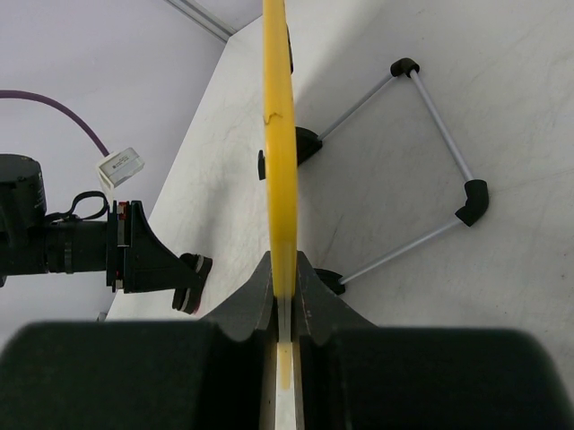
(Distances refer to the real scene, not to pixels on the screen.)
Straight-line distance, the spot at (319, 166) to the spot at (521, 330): 0.213 m.
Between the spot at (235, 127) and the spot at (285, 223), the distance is 0.498 m.
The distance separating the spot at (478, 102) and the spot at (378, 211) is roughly 0.093 m.
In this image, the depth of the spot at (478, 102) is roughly 0.218 m.
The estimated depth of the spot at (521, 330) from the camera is 0.159 m.
